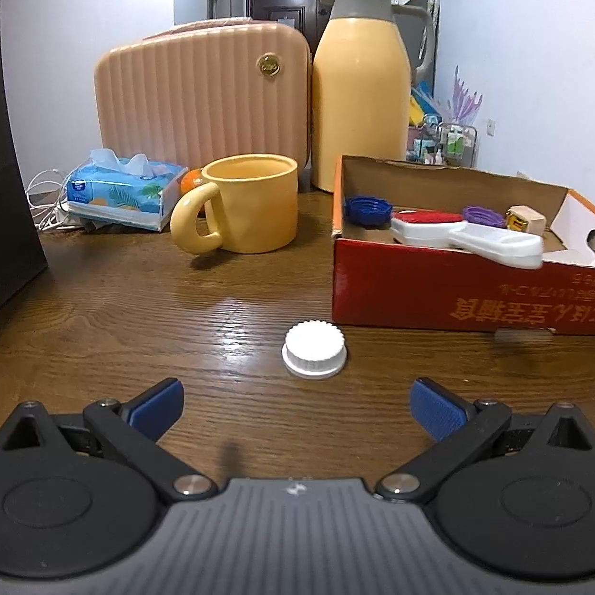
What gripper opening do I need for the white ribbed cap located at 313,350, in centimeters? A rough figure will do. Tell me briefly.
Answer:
4 centimetres wide.
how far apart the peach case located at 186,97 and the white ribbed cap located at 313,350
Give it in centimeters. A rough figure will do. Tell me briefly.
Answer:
Around 38 centimetres.
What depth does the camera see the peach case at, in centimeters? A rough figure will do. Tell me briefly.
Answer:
Somewhere near 40 centimetres.
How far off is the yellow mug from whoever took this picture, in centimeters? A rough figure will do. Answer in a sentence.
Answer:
The camera is 31 centimetres from the yellow mug.
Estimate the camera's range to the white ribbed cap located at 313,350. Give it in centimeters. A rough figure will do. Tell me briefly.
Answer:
About 22 centimetres from the camera.
